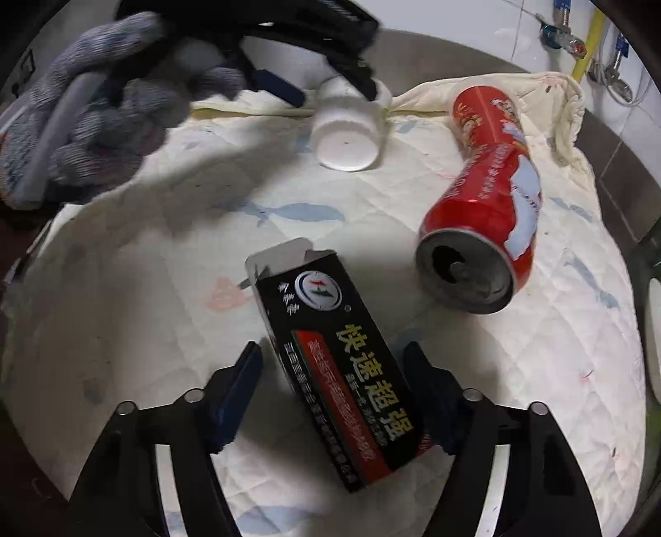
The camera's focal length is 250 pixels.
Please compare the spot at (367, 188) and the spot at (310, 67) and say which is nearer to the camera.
the spot at (367, 188)

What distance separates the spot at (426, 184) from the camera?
18.7 centimetres

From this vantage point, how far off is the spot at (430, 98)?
22.4 centimetres

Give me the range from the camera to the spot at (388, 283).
14.2 centimetres

